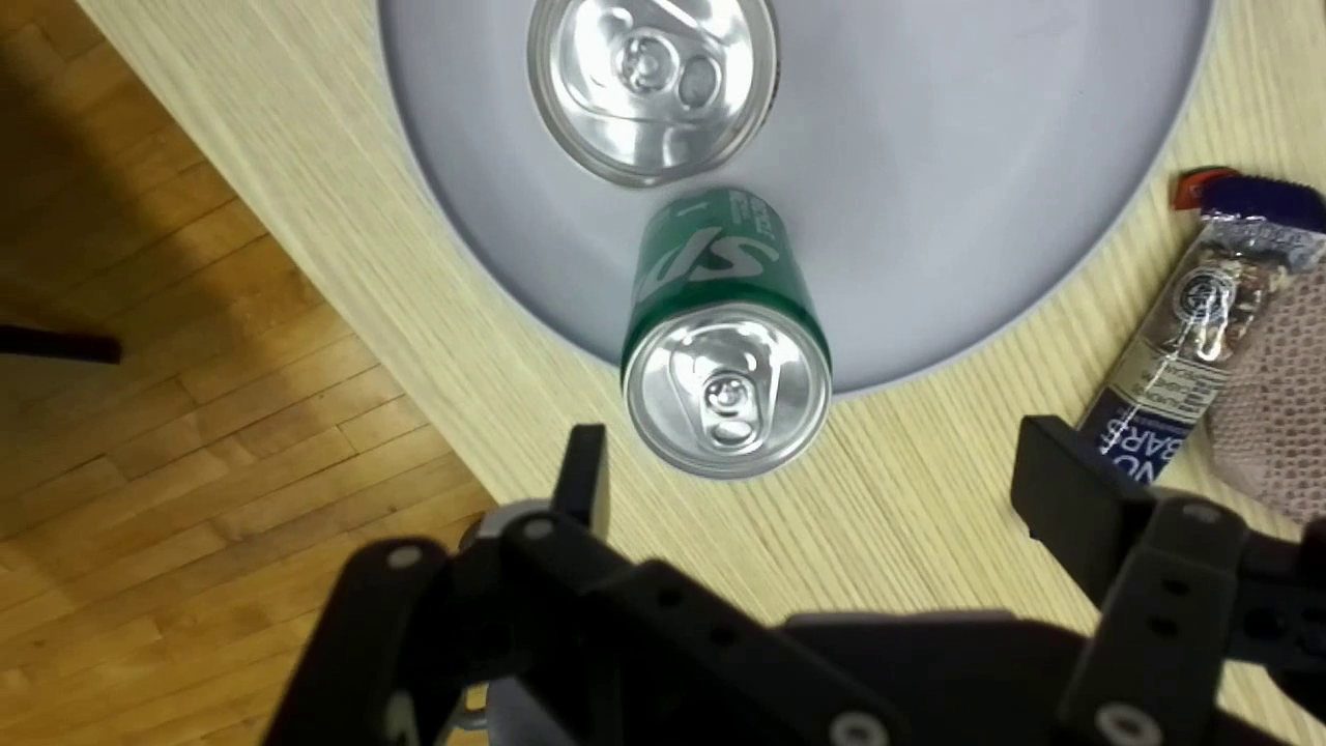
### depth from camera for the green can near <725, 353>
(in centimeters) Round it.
about 19 cm

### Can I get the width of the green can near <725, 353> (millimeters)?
about 52 mm

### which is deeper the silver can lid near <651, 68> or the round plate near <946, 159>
the round plate

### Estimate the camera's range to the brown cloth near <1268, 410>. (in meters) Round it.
about 0.29 m

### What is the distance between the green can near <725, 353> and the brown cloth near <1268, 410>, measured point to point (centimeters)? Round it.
about 24 cm

